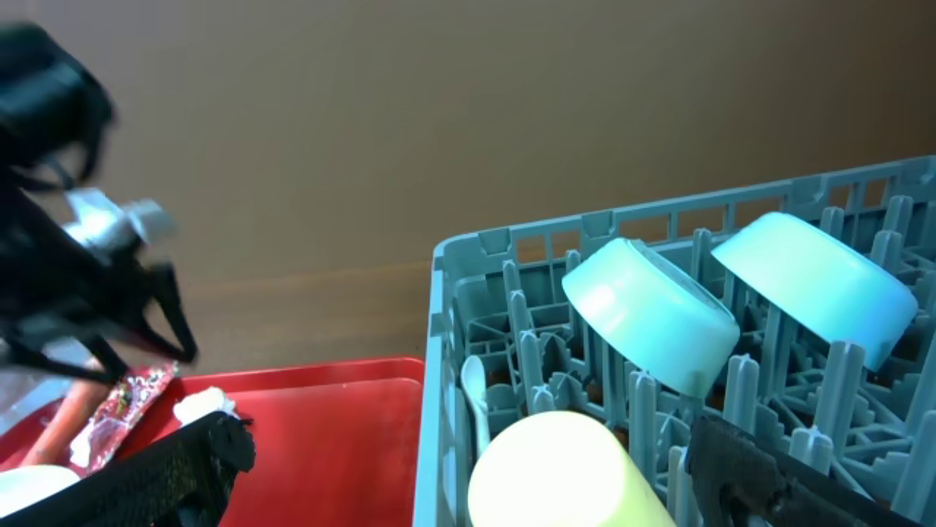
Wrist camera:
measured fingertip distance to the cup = 7.4 cm
